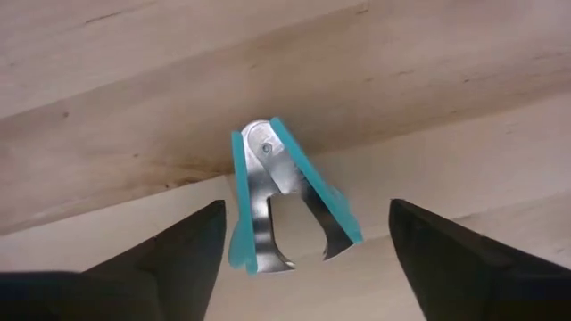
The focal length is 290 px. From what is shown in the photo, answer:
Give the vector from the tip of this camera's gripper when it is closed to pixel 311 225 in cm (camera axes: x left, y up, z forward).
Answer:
(-0.2, -0.9, 1.6)

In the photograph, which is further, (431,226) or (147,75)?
(147,75)

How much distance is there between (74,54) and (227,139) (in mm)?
62

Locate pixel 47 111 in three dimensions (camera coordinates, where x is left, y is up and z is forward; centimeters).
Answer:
(9.0, 1.9, 11.0)

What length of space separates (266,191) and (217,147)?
0.028 meters

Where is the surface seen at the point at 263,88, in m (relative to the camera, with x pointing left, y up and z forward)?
(0.007, 0.027, 0.108)

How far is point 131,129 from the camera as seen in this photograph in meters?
0.112

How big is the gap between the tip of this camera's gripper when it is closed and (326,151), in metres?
0.025

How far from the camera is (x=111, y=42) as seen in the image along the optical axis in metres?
0.103

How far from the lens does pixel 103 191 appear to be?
0.394ft

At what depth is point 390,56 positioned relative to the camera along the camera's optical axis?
105mm

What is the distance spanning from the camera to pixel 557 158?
116 millimetres

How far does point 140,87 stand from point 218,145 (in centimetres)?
3.6

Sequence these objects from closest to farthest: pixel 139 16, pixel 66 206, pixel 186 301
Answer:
pixel 186 301 < pixel 139 16 < pixel 66 206

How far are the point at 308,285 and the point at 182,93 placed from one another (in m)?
0.101

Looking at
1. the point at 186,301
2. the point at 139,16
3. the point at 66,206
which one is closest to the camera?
the point at 186,301

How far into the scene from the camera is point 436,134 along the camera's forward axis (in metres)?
0.113

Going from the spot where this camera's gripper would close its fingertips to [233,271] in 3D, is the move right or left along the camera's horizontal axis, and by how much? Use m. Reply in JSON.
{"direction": "left", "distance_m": 0.033}

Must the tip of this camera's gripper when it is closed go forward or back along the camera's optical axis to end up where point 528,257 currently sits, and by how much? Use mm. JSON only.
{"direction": "back", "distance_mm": 45}

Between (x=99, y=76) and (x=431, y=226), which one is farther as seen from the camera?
(x=99, y=76)

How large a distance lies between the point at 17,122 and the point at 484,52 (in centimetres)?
17.8

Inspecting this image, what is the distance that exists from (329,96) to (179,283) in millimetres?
79

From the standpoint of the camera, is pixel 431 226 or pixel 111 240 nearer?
pixel 431 226

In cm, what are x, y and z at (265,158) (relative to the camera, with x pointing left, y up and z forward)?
(0.6, 0.1, 10.4)

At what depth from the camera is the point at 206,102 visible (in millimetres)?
109

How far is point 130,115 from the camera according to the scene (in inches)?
4.36

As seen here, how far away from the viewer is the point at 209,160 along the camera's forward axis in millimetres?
116
